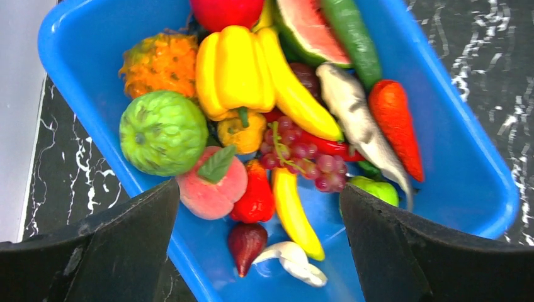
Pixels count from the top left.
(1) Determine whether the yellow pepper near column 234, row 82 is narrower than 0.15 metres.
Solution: yes
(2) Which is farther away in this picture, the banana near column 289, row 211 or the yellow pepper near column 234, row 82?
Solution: The banana is the farther one.
